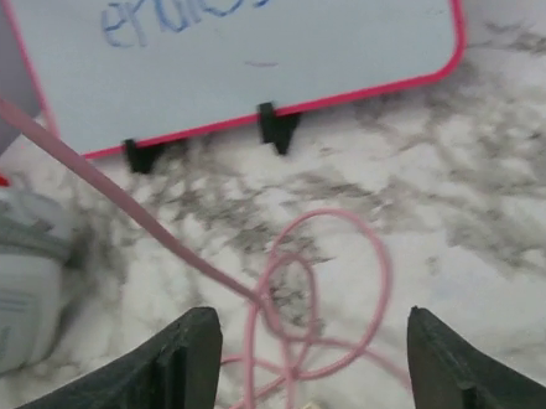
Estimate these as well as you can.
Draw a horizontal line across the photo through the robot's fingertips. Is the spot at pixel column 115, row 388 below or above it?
Below.
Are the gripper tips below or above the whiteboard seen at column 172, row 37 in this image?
Below.
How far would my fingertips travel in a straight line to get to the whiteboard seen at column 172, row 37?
Roughly 14.4 inches.
